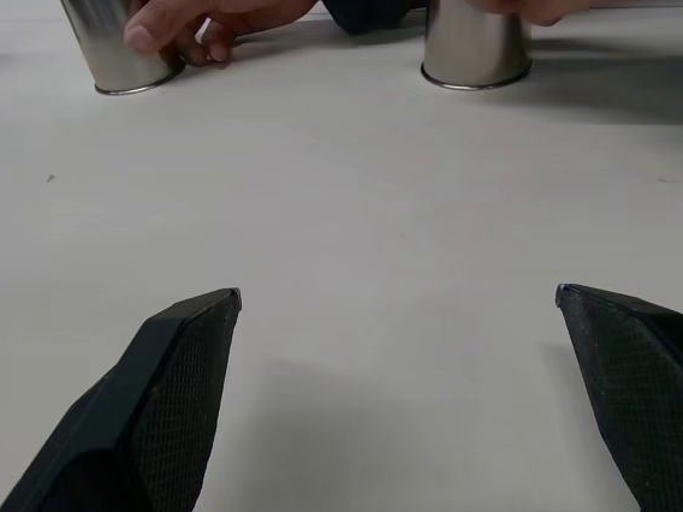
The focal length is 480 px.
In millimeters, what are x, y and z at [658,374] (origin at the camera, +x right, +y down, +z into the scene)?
(47, 18, 68)

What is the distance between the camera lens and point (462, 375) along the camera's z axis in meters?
0.113

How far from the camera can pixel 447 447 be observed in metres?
0.102

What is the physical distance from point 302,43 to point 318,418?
27.4cm

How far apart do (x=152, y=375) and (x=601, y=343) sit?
3.00 inches

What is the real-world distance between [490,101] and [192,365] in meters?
0.205

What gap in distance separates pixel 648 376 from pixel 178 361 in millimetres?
71

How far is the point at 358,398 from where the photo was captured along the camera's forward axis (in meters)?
0.112

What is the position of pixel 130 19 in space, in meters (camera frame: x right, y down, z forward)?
(-0.119, -0.134, 0.269)

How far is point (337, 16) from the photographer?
29.6 centimetres

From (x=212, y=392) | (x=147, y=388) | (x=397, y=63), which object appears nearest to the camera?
(x=147, y=388)

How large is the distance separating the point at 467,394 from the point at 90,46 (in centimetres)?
28.5

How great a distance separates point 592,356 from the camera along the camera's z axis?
8.8 cm

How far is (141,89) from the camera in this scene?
29.1cm

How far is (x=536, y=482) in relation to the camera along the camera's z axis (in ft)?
0.300

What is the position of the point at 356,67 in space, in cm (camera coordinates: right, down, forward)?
(0.9, -11.0, 27.6)

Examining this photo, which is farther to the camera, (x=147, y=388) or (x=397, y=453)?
(x=397, y=453)

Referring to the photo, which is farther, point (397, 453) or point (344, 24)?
point (344, 24)

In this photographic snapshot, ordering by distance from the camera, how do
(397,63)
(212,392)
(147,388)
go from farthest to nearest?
(397,63) > (212,392) > (147,388)

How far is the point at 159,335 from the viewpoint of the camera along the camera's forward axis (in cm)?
7.3

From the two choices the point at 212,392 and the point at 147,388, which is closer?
the point at 147,388

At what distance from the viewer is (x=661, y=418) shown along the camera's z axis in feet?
0.221
